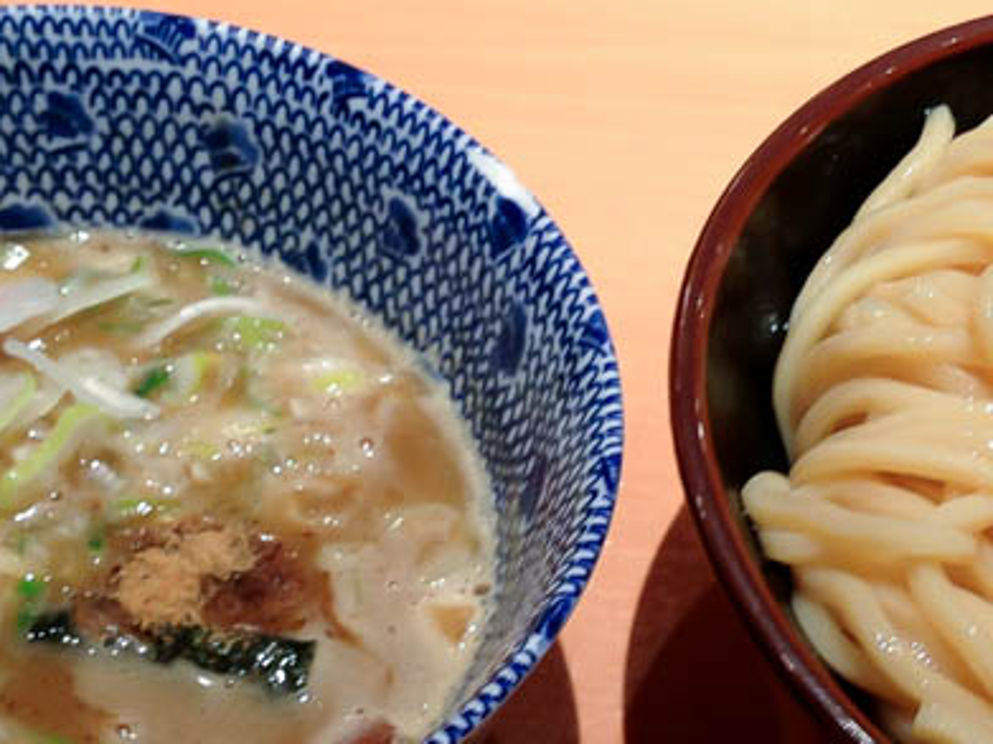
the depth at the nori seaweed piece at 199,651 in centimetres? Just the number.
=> 36.7
